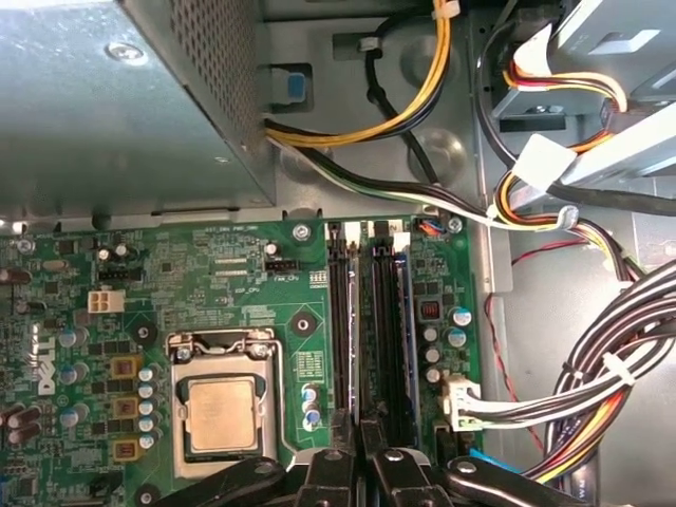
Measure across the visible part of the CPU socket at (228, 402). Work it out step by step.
Actual size ≈ 4.6 cm
Endpoints: (173, 406), (274, 400)
Size in pixels = √((274 − 173)² + (406 − 400)²) = 101 px
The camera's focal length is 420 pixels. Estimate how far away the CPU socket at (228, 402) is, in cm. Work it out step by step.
Depth = focal length × actual size / size in pixels = 420 × 4.6 / 101 = 19.1 cm
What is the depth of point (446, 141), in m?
0.215
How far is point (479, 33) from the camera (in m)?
0.213
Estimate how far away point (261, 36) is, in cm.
19.5
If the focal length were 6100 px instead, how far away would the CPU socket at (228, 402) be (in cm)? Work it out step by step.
Depth = focal length × actual size / size in pixels = 6100 × 4.6 / 101 = 277.8 cm
